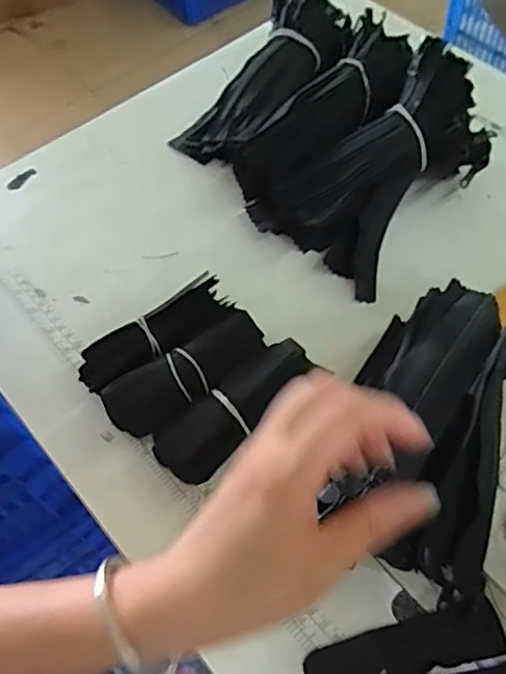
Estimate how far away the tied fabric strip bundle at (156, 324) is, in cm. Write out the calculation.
Opposite edges: (79, 380), (216, 294)
True span ~ 11.7 cm
Span in the image = sqrt((216 - 79)**2 + (380 - 294)**2) = 162 px
Focal length ~ 590 px
Depth = focal length * true span / span in the image = 590 * 11.7 / 162 = 42.6 cm
